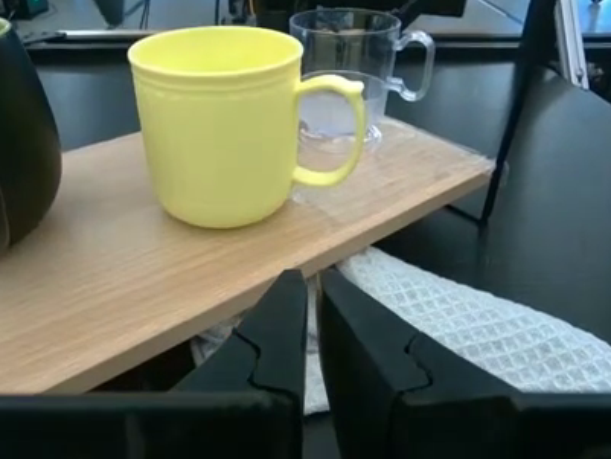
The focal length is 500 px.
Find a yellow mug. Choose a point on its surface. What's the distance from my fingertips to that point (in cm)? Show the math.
Where the fingertips would meet: pixel (311, 296), depth ≈ 11.0 cm
Yellow mug: pixel (224, 122), depth ≈ 24.0 cm
Ahead = object depth − fingertip depth = 24.0 − 11.0 = 13.0 cm
Right of the fingertips ≈ -3.0 cm
Down from the fingertips ≈ -6.1 cm
Straight-line distance = √(ahead² + right² + down²) = √(13.0² + (-3.0)² + (-6.1)²) = 14.7 cm
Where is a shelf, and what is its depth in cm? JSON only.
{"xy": [79, 296], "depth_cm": 23.2}
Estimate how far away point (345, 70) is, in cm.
31.3
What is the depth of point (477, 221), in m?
0.350
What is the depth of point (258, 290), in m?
0.239
